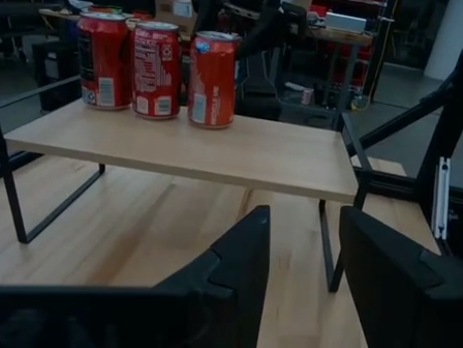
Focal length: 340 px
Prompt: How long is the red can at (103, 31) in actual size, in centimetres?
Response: Roughly 12.6 centimeters

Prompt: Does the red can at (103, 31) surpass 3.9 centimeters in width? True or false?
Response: True

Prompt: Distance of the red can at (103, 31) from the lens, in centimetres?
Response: Roughly 42.7 centimeters

